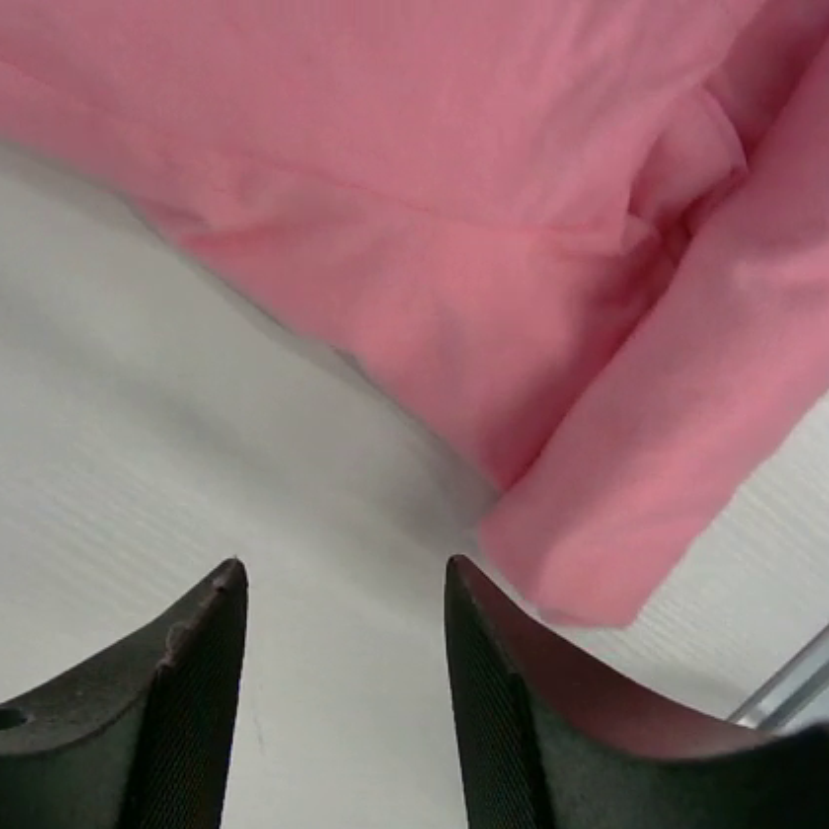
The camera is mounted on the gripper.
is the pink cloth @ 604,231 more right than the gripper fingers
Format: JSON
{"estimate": true}

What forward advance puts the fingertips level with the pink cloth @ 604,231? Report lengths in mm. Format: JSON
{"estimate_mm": 103}

